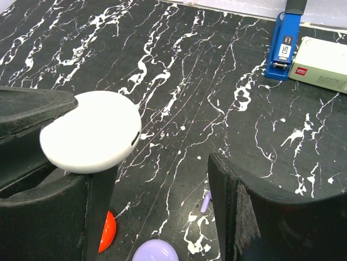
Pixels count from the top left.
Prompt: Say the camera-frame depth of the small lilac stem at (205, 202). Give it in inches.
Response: 9.7 in.

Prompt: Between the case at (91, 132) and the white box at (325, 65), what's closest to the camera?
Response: The case.

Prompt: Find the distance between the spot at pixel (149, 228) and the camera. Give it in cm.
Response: 24.5 cm.

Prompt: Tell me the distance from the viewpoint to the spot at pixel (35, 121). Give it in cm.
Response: 9.5 cm.

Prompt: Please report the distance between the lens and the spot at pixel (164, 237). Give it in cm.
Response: 23.9 cm.

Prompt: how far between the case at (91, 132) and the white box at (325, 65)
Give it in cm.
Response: 31.0 cm.

